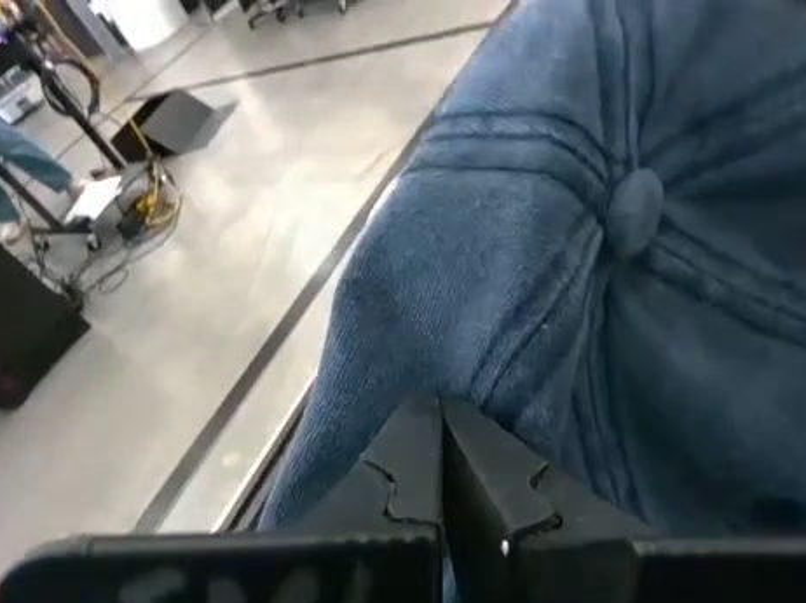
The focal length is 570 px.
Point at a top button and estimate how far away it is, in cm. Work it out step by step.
Position in the image: (635, 208)
Edges: (623, 258), (646, 169)
Apparent span = sqrt((646 - 623)^2 + (258 - 169)^2) = 92 px
True span ≈ 1.9 cm
Depth = focal length * true span / apparent span = 570 * 1.9 / 92 = 11.8 cm
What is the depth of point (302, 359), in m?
1.75
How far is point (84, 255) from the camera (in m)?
2.77
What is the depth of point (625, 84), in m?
0.12
